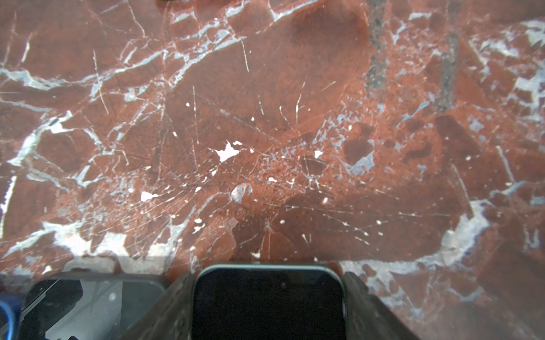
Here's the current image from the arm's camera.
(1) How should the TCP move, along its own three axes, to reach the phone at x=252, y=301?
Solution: left 0.7 cm; down 0.5 cm; back 0.7 cm
